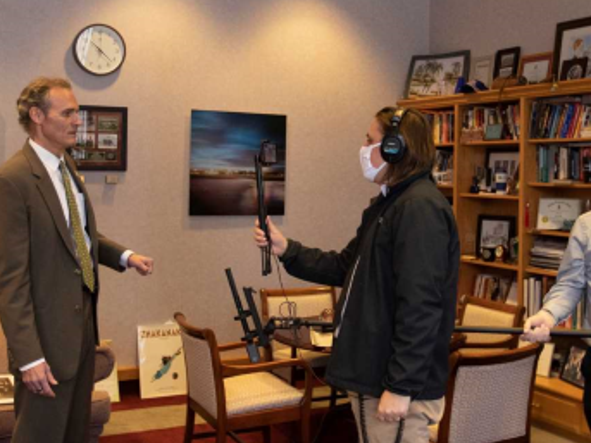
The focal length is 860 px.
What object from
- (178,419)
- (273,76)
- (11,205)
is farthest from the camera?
(273,76)

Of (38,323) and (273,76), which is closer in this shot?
(38,323)

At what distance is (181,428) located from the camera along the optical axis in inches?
209

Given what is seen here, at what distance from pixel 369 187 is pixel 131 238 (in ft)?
6.53

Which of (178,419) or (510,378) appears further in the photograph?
(178,419)

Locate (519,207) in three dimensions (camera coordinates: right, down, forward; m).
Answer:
(1.48, -0.09, 5.61)

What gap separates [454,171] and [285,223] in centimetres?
137

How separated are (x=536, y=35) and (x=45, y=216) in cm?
410

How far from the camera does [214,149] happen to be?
6.35m

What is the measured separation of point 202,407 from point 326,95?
324cm

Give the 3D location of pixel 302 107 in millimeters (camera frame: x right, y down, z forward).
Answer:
(59, -871, 6711)

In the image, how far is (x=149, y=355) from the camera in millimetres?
6125

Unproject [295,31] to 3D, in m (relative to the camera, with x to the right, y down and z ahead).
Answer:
(0.01, -1.44, 6.67)

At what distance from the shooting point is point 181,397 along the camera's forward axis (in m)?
6.07

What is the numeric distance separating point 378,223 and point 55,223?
45.6 inches

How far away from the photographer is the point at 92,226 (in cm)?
327

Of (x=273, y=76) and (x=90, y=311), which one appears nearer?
(x=90, y=311)

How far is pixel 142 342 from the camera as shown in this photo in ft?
20.1

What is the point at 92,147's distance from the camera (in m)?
5.98

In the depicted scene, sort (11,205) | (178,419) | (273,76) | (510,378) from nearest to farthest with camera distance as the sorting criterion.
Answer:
(11,205) → (510,378) → (178,419) → (273,76)

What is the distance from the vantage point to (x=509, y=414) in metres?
3.75

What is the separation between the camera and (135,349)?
20.2 feet

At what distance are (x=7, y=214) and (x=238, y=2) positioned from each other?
3.90 metres
